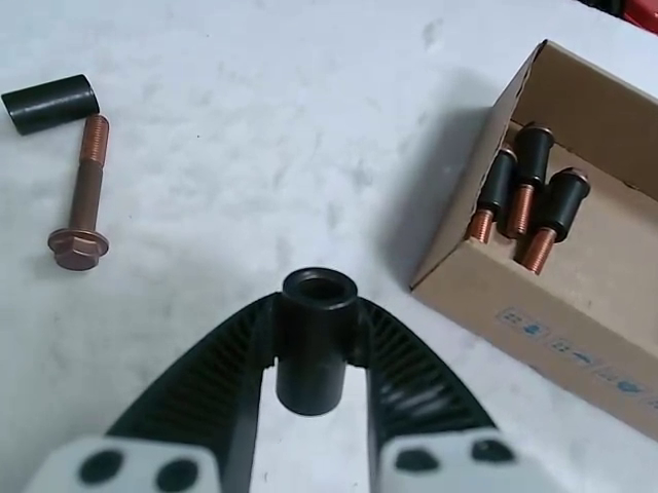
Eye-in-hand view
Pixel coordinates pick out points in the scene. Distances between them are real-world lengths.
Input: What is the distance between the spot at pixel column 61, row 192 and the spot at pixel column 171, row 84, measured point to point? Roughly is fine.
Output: 8 cm.
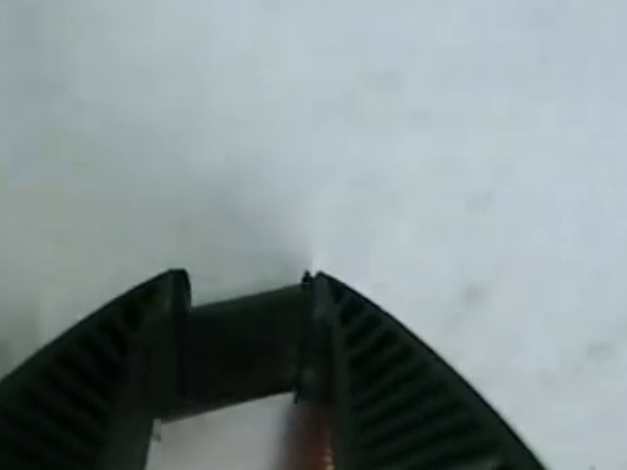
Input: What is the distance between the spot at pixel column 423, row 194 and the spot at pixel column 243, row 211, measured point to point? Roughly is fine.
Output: 4 cm.
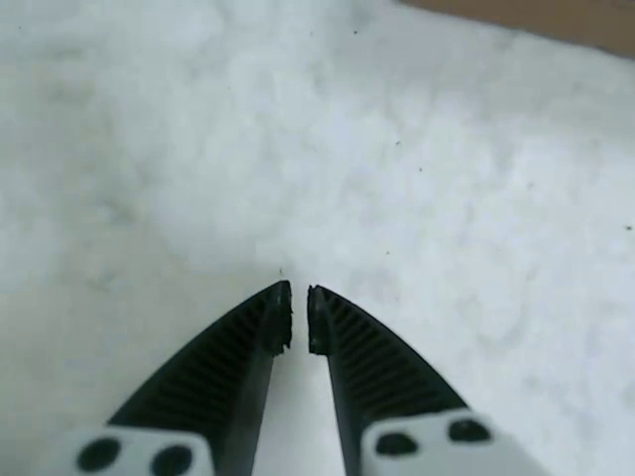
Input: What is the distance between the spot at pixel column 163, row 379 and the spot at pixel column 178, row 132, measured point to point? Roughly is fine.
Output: 8 cm.
